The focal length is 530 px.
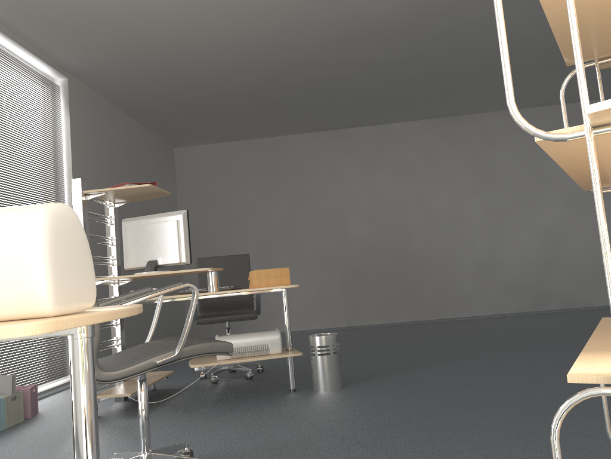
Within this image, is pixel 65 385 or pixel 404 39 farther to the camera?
pixel 404 39

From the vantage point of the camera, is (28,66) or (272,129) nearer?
(28,66)

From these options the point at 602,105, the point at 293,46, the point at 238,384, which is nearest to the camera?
the point at 602,105

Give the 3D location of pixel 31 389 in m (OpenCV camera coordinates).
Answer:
(-1.88, 1.09, 3.63)

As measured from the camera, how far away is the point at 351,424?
2.71 meters

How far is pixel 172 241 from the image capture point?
3.59 m

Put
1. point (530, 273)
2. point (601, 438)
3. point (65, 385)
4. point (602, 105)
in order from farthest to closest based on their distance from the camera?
point (530, 273) → point (65, 385) → point (601, 438) → point (602, 105)

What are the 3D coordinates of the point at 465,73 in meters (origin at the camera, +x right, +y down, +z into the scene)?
(1.87, -1.83, 6.19)

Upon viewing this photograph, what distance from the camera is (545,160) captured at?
7.74 m

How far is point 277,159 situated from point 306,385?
4.84 meters

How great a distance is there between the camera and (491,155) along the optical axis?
782cm

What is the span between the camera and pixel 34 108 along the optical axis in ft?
15.4

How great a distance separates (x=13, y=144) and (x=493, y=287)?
6.27m

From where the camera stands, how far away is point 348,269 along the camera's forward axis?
7861 mm

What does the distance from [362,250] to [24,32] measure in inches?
201

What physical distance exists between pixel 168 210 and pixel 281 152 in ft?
6.26

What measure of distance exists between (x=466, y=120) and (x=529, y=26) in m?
2.82

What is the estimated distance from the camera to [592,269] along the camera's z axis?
754 centimetres

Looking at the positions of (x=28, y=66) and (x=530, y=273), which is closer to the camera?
(x=28, y=66)

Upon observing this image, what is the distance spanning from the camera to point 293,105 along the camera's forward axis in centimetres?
678

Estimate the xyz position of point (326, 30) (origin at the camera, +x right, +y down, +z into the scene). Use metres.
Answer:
(0.19, -1.81, 4.81)

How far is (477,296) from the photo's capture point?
766 centimetres

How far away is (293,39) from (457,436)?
12.5 ft
